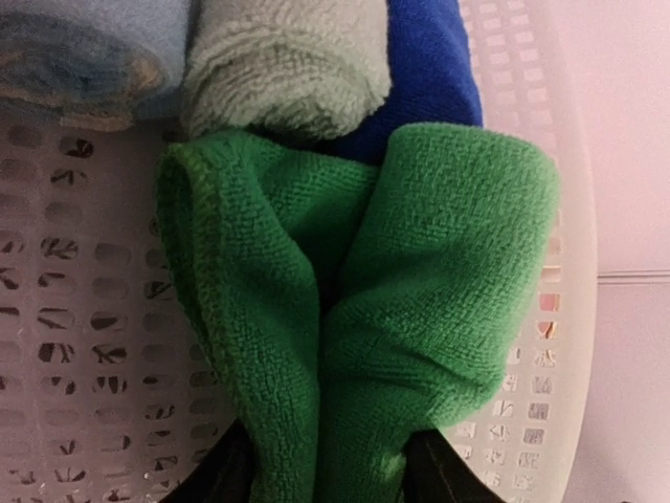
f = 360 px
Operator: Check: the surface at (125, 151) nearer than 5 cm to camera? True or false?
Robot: false
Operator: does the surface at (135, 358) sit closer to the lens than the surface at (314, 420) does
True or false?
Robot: false
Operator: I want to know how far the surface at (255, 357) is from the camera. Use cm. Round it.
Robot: 7 cm
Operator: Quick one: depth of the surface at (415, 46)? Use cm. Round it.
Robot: 9 cm
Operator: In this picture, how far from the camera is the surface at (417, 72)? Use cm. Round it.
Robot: 9 cm
